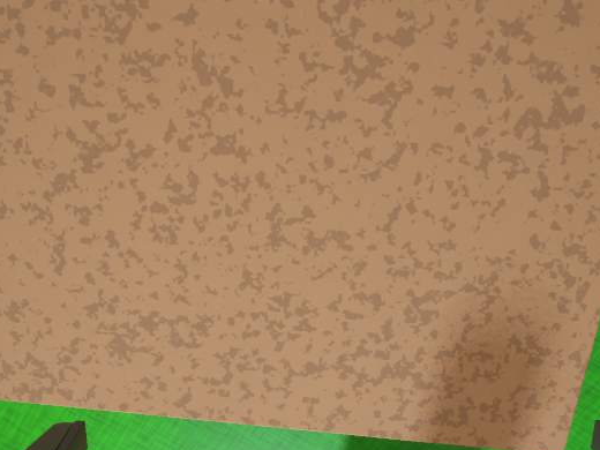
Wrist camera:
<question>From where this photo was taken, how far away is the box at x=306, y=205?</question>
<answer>Roughly 0.202 m.</answer>
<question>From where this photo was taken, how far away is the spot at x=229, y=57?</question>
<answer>Roughly 0.189 m.</answer>
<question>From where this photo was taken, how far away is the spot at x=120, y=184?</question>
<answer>Roughly 0.202 m.</answer>
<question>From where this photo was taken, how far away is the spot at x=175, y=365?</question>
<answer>Roughly 0.222 m.</answer>
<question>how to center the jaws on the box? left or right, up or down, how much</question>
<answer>0.001 m left and 0.018 m up.</answer>
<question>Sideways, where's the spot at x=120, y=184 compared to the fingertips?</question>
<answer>0.062 m left.</answer>
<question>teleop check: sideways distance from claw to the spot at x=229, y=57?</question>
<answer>0.025 m left.</answer>
